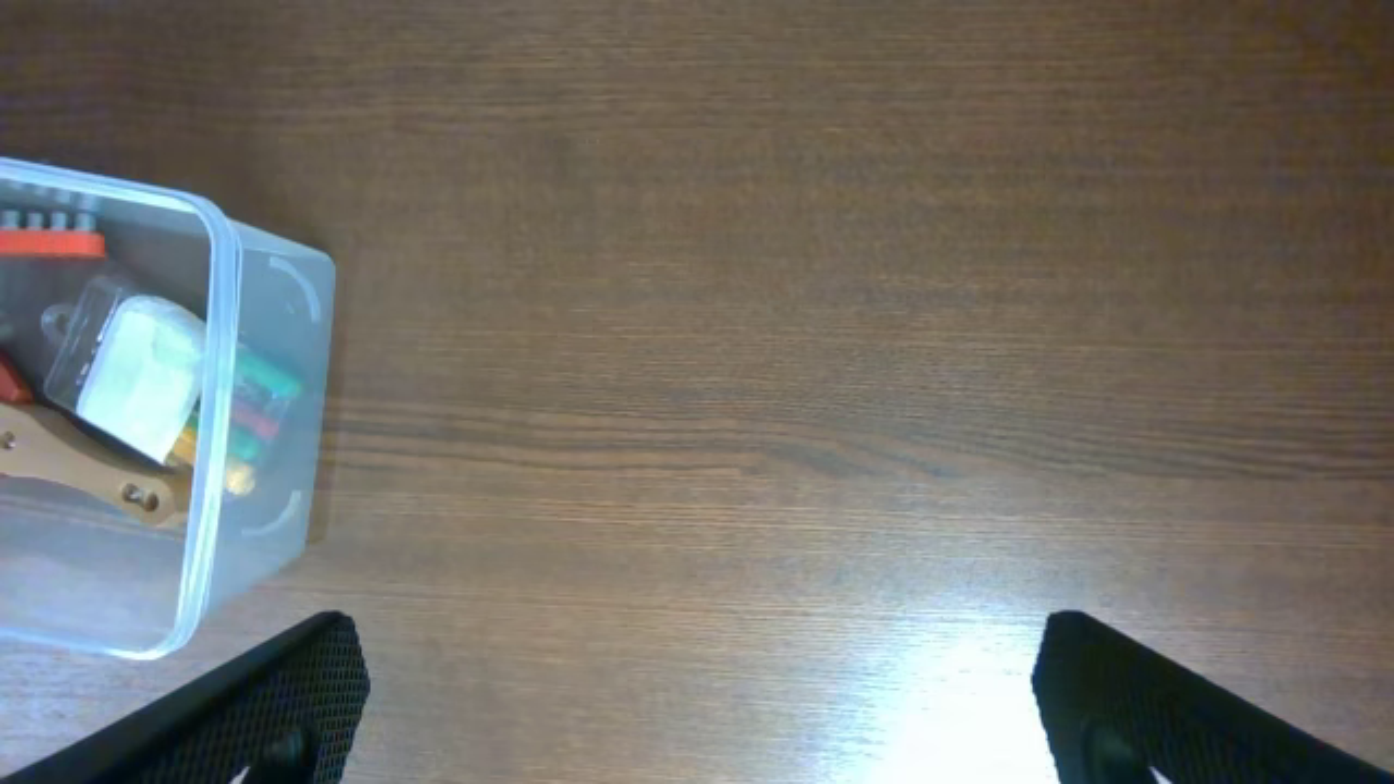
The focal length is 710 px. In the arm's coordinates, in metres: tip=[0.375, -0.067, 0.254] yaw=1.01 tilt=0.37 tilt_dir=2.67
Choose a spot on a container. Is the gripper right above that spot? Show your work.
Container: at (114, 578)
Spot straight below the gripper: (710, 430)
Error right in the picture: about -0.324 m
Error up in the picture: about -0.086 m
Picture right, in the arm's axes = (cos(yaw), sin(yaw)) = (cos(1.01), sin(1.01)) = (0.532, 0.847)
Picture up, in the arm's axes = (-sin(yaw), cos(yaw)) = (-0.847, 0.532)
Move = error right * picture right + error up * picture up = -0.324 * (0.532, 0.847) + (-0.086) * (-0.847, 0.532) = (-0.100, -0.320) m
New position = tip + move = (0.375, -0.067) + (-0.100, -0.320) = (0.275, -0.387) m
Distance to move = sqrt((-0.100)^2 + (-0.320)^2) = 0.335 m
Lined up (within 0.02 m)? 0.335 >= 0.02, so no
